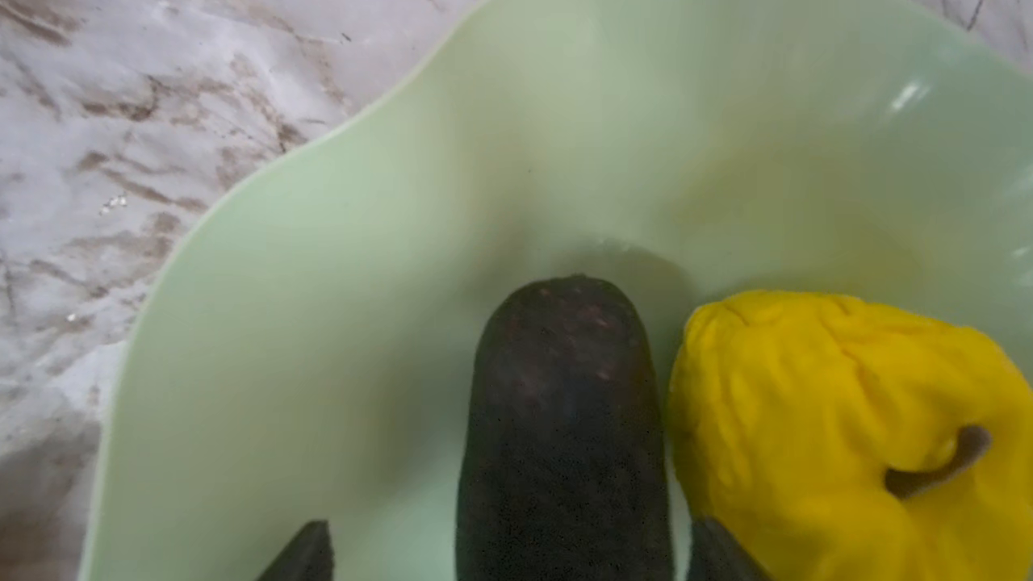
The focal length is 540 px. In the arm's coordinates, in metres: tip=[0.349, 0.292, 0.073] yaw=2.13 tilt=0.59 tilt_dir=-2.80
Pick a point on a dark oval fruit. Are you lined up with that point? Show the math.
Dark oval fruit: pixel (564, 558)
Going straight down, the gripper lands at: (504, 533)
Offset right in the picture ≈ 0.011 m
Offset up in the picture ≈ -0.003 m
Picture right, in the arm's axes = (cos(yaw), sin(yaw)) = (cos(2.13), sin(2.13)) = (-0.531, 0.848)
Picture up, in the arm's axes = (-sin(yaw), cos(yaw)) = (-0.848, -0.531)
Move = offset right × picture right + offset up × picture up = 0.011 × (-0.531, 0.848) + (-0.003) × (-0.848, -0.531) = (-0.003, 0.011) m
Target = tip + move = (0.349, 0.292) + (-0.003, 0.011) = (0.346, 0.303) m
Length of the move = √((-0.003)² + 0.011²) = 0.011 m
Lined up (within 0.02 m)? 0.011 < 0.02, so yes
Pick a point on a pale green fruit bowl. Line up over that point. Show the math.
Pale green fruit bowl: pixel (688, 131)
Going straight down, the gripper lands at: (504, 533)
Offset right in the picture ≈ 0.038 m
Offset up in the picture ≈ 0.072 m
Picture right, in the arm's axes = (cos(yaw), sin(yaw)) = (cos(2.13), sin(2.13)) = (-0.531, 0.848)
Picture up, in the arm's axes = (-sin(yaw), cos(yaw)) = (-0.848, -0.531)
Move = offset right × picture right + offset up × picture up = 0.038 × (-0.531, 0.848) + 0.072 × (-0.848, -0.531) = (-0.081, -0.006) m
Target = tip + move = (0.349, 0.292) + (-0.081, -0.006) = (0.268, 0.286) m
Length of the move = √((-0.081)² + (-0.006)²) = 0.081 m
Lined up before moving (within 0.02 m)? 0.081 ≥ 0.02, so no
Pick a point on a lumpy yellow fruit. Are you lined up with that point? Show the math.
Lumpy yellow fruit: pixel (823, 390)
Going straight down, the gripper lands at: (504, 533)
Offset right in the picture ≈ 0.055 m
Offset up in the picture ≈ 0.024 m
Picture right, in the arm's axes = (cos(yaw), sin(yaw)) = (cos(2.13), sin(2.13)) = (-0.531, 0.848)
Picture up, in the arm's axes = (-sin(yaw), cos(yaw)) = (-0.848, -0.531)
Move = offset right × picture right + offset up × picture up = 0.055 × (-0.531, 0.848) + 0.024 × (-0.848, -0.531) = (-0.050, 0.034) m
Target = tip + move = (0.349, 0.292) + (-0.050, 0.034) = (0.299, 0.326) m
Length of the move = √((-0.050)² + 0.034²) = 0.060 m
Lined up (within 0.02 m)? 0.060 ≥ 0.02, so no
